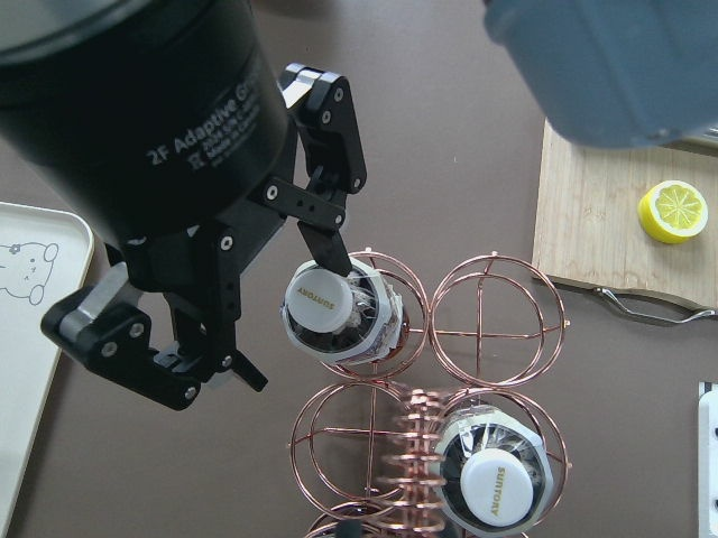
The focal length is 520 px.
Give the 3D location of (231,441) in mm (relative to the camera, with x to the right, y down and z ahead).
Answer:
(-110, 145, 448)

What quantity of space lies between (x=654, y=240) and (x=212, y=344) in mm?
470

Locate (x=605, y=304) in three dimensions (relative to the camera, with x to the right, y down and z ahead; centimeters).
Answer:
(23.7, 3.1, 50.4)

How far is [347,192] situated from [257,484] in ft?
0.995

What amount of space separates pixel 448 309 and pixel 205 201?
1.230 ft

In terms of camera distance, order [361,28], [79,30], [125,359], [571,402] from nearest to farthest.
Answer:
[79,30] < [125,359] < [571,402] < [361,28]

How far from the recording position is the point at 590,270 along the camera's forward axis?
49.5 centimetres

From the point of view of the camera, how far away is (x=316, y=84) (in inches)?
8.07

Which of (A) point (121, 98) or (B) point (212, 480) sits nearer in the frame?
(A) point (121, 98)

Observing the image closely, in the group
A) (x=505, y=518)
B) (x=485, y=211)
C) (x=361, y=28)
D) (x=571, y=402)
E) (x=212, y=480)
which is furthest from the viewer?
(x=361, y=28)

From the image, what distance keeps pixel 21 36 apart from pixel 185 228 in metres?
0.061

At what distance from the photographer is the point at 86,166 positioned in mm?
124

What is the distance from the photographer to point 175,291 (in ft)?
0.581

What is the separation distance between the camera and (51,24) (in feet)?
0.334

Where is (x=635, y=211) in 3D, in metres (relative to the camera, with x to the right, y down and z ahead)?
(0.275, -0.061, 0.520)

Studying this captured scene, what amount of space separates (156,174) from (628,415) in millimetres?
477

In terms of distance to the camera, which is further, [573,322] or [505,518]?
[573,322]

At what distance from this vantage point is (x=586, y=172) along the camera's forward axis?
0.532m

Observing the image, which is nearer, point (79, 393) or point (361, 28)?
point (79, 393)

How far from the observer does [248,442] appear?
44.8 cm

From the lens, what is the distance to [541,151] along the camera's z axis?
0.549 metres

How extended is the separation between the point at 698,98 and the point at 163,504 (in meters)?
0.453

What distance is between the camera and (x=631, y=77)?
0.141m
